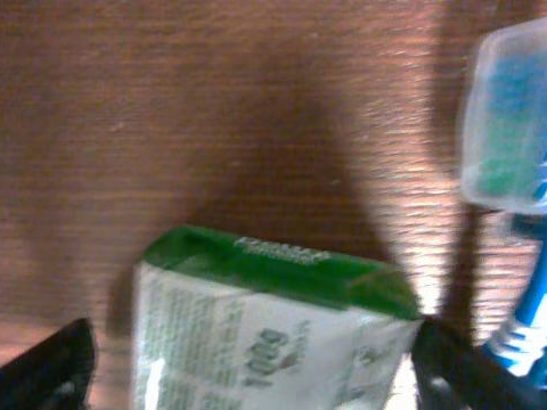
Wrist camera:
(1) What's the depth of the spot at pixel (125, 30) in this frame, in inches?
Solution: About 3.3 inches.
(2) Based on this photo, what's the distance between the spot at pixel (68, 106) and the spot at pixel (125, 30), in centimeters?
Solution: About 2.3 centimeters.
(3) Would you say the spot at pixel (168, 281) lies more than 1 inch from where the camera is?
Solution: Yes.
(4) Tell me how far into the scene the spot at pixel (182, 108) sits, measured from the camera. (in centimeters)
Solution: About 8.7 centimeters.
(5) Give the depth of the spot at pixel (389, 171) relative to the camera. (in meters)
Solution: About 0.092 meters.
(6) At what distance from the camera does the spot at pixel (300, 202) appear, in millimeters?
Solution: About 93 millimeters.
